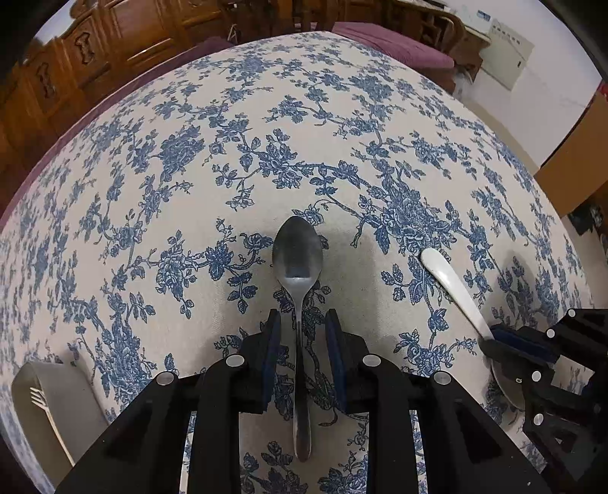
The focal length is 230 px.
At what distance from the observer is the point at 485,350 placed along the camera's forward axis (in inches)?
4.50

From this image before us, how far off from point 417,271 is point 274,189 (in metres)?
0.11

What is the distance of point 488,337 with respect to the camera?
11.7cm

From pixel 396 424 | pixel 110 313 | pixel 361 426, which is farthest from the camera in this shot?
pixel 110 313

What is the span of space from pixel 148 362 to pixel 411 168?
24.5 cm

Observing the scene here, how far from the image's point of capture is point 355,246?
14.5 centimetres

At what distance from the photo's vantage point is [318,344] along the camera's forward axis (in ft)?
0.41

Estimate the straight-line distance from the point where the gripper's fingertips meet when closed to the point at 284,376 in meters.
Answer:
0.04

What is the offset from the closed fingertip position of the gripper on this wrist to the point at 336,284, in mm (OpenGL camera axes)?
(20, 19, -6)

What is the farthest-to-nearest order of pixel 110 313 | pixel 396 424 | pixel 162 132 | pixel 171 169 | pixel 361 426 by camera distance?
pixel 162 132 → pixel 171 169 → pixel 110 313 → pixel 361 426 → pixel 396 424

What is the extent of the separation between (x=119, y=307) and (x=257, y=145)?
0.17 m

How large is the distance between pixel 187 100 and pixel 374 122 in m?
0.22

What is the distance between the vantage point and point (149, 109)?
0.710 ft

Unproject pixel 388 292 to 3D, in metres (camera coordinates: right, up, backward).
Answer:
(0.052, -0.020, -0.134)

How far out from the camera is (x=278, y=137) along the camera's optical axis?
180 millimetres

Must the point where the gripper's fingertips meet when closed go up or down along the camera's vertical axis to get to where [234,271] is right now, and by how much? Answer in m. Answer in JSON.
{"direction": "up", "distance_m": 0.027}

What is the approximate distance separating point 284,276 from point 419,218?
105 mm

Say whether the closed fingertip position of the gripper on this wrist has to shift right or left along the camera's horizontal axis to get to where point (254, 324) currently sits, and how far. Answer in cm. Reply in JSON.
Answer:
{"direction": "left", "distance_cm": 2.8}

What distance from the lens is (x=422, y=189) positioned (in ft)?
0.53

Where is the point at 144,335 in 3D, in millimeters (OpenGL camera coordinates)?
(-106, -51, -123)

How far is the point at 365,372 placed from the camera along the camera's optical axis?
0.07m

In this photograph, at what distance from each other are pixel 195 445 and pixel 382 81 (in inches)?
14.07

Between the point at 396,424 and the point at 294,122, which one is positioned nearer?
the point at 396,424

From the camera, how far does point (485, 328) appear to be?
0.12 meters

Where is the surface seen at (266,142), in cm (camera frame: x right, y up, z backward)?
(-3.1, 9.8, -17.8)

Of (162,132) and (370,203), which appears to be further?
(162,132)

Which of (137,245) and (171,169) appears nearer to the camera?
(137,245)
